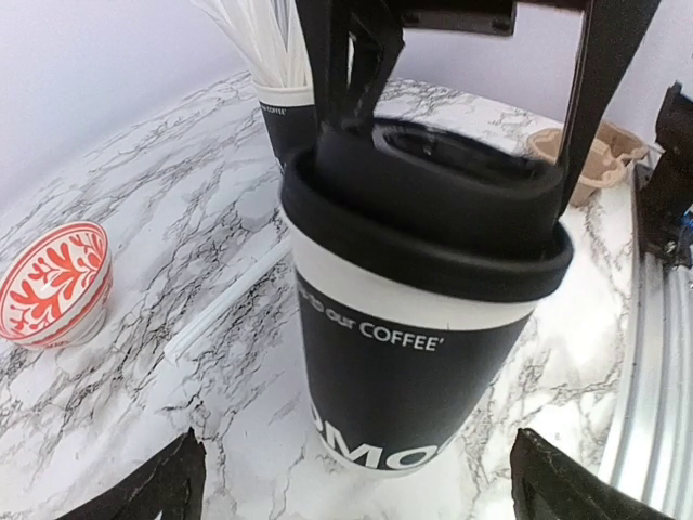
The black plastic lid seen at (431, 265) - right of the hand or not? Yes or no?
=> Yes.
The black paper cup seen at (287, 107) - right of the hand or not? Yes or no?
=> No.
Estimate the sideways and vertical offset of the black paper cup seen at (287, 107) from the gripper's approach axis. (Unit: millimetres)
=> Left: 55 millimetres / up: 90 millimetres.
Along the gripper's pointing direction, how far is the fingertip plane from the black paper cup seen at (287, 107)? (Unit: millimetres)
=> ~241 millimetres.
